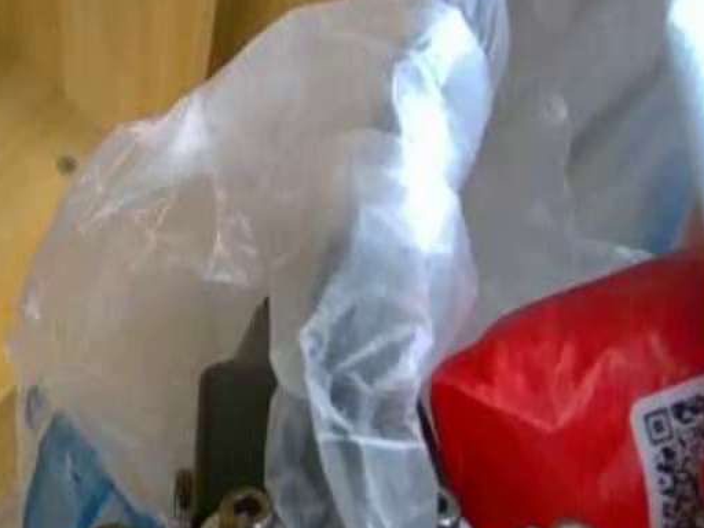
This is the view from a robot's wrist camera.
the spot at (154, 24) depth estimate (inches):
15
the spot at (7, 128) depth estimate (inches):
17
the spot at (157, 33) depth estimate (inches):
15
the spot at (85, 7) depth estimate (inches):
16
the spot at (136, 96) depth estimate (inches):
17
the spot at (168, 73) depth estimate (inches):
16
